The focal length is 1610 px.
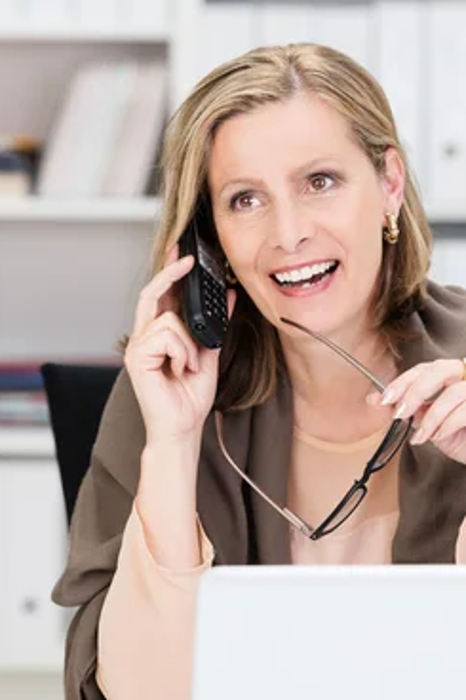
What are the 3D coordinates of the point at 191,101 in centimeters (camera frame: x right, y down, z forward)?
(-4, -25, 167)

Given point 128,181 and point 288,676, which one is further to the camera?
point 128,181

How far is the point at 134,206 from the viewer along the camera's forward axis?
9.77 feet

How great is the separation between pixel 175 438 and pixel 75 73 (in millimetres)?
1811

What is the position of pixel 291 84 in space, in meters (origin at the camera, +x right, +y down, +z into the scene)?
(0.06, -0.27, 1.65)

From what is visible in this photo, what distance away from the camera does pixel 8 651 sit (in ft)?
9.71

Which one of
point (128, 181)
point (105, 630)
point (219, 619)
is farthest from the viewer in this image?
point (128, 181)

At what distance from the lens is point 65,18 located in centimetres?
297

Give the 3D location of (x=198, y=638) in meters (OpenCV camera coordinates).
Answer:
(-0.02, 0.17, 0.93)

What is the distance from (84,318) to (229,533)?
162 centimetres

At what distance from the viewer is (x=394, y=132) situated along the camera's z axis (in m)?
1.73

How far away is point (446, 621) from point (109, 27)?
218 centimetres

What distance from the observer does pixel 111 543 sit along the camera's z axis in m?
1.58

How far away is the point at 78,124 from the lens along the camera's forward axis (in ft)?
9.85

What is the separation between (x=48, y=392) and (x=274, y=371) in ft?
0.89

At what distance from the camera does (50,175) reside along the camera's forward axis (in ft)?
9.91

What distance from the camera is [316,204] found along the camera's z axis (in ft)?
5.41

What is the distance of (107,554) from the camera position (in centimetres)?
158

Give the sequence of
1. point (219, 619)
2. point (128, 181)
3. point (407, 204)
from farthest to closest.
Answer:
point (128, 181) > point (407, 204) > point (219, 619)

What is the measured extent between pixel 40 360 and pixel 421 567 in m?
2.29

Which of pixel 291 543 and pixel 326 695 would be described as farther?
pixel 291 543

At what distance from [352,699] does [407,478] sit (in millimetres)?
686

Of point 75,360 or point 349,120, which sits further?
point 75,360
